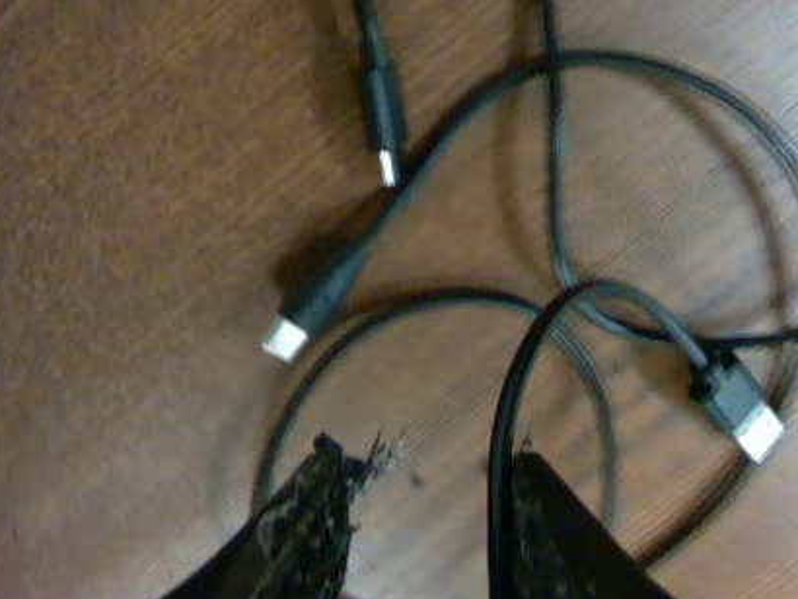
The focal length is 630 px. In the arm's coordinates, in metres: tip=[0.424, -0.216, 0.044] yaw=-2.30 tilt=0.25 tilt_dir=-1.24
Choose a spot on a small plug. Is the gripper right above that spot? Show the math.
Small plug: pixel (726, 391)
Where the gripper would land: (409, 350)
Error right in the picture: about 0.078 m
Error up in the picture: about -0.012 m
Picture right, in the arm's axes = (cos(yaw), sin(yaw)) = (cos(-2.30), sin(-2.30)) = (-0.666, -0.746)
Picture up, in the arm's axes = (-sin(yaw), cos(yaw)) = (0.746, -0.666)
Move = error right * picture right + error up * picture up = 0.078 * (-0.666, -0.746) + (-0.012) * (0.746, -0.666) = (-0.061, -0.050) m
Goal = tip + move = (0.424, -0.216) + (-0.061, -0.050) = (0.363, -0.266) m
Length of the move = sqrt((-0.061)^2 + (-0.050)^2) = 0.079 m
Lined up (within 0.02 m)? 0.079 >= 0.02, so no
